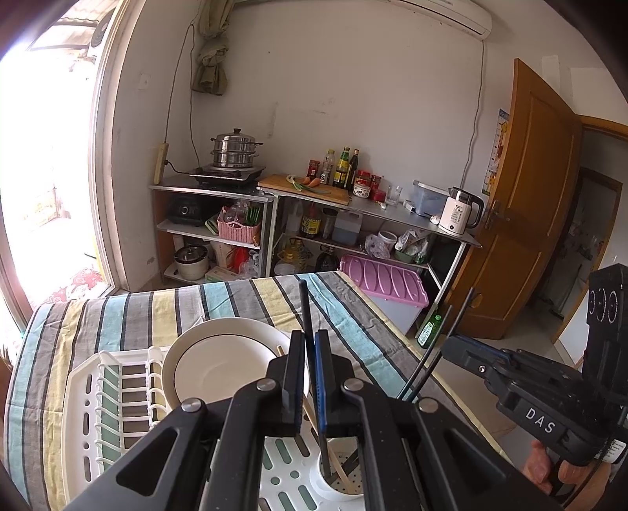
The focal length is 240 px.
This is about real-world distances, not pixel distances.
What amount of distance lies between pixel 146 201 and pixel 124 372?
119.9 centimetres

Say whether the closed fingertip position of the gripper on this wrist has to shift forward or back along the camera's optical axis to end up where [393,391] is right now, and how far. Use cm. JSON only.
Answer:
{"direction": "forward", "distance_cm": 18.9}

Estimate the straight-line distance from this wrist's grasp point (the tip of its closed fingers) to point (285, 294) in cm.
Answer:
34.9

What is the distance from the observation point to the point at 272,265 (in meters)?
1.375

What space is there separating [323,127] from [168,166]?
970mm

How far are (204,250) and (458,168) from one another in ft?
5.787

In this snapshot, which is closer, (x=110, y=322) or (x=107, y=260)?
(x=110, y=322)

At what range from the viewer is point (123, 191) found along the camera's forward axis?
0.876 meters

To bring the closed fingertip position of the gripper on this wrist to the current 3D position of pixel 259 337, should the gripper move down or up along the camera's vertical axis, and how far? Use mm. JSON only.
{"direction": "down", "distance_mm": 37}

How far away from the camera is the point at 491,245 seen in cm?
114.4

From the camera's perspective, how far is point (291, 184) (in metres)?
1.144

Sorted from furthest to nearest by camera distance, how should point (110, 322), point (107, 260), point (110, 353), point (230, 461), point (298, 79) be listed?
point (298, 79) > point (107, 260) > point (110, 322) > point (110, 353) > point (230, 461)

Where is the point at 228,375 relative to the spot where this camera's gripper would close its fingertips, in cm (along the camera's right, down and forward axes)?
(-9.2, 7.7, 11.3)

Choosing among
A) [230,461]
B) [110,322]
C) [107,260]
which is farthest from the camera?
[107,260]

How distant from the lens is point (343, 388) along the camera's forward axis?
7.7cm

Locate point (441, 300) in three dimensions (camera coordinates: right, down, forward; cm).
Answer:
(83.2, 15.9, 137.7)

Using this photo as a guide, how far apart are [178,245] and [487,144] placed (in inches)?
88.41

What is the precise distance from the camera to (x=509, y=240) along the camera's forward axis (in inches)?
43.59

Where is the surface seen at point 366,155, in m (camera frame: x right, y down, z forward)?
(0.343, -0.739, 1.340)

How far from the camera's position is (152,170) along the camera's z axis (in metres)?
1.025

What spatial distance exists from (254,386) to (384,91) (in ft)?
5.349

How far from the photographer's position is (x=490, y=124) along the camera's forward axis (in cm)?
106.1

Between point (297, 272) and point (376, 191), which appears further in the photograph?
point (297, 272)

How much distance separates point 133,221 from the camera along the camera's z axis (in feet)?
3.353

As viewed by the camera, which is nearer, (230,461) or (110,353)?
(230,461)

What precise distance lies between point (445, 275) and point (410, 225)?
1.498ft

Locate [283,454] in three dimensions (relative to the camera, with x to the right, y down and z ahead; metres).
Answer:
(-0.031, 0.201, 0.216)
